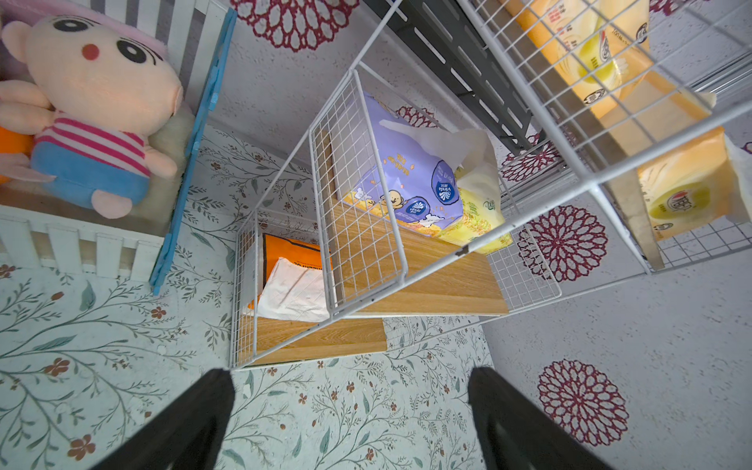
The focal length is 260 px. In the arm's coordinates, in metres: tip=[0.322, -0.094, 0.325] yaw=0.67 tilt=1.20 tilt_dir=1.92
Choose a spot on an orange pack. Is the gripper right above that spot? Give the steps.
Orange pack: pixel (292, 249)
Spot straight below the gripper: (181, 415)
Gap right in the image ≈ 0.066 m
Gap up in the image ≈ 0.194 m
Image right, in the arm's axes = (cos(yaw), sin(yaw)) = (cos(0.67), sin(0.67)) = (0.784, 0.621)
Image up, in the arm's axes = (-sin(yaw), cos(yaw)) = (-0.621, 0.784)
Move = gap right × image right + gap up × image up = 0.066 × (0.784, 0.621) + 0.194 × (-0.621, 0.784) = (-0.069, 0.193) m
Target = tip + move = (0.322, -0.094) + (-0.069, 0.193) = (0.253, 0.099) m
Length of the move = √((-0.069)² + 0.193²) = 0.205 m
Lined up (within 0.02 m)? 0.205 ≥ 0.02, so no
